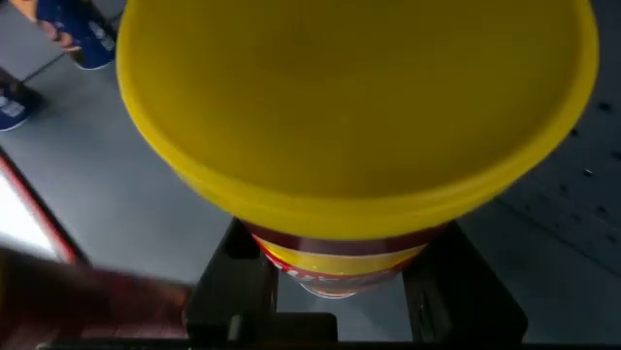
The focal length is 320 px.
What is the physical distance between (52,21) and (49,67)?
119 mm

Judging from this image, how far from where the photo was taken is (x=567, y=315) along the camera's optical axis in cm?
24.7

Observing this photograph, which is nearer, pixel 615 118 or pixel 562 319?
pixel 615 118

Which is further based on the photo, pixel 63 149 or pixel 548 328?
pixel 63 149

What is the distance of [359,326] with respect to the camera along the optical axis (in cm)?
25.4

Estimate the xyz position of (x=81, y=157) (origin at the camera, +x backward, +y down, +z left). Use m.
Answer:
(-0.355, -0.021, 0.252)

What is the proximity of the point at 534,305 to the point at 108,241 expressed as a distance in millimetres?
377

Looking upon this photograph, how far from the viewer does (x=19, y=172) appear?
351mm

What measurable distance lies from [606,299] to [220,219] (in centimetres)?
32.7

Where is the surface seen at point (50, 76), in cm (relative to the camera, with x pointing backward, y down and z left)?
(-41.8, -13.0, 33.6)

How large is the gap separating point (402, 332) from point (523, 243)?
130 mm

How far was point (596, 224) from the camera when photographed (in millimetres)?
230

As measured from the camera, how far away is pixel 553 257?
10.39 inches

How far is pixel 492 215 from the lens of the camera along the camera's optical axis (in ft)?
0.93

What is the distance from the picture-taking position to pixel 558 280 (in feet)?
0.84

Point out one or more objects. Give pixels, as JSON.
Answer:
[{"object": "yellow lid", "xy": [358, 107]}]

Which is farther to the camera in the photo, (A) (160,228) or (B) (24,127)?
(B) (24,127)

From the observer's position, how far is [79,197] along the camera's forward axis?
0.33 meters
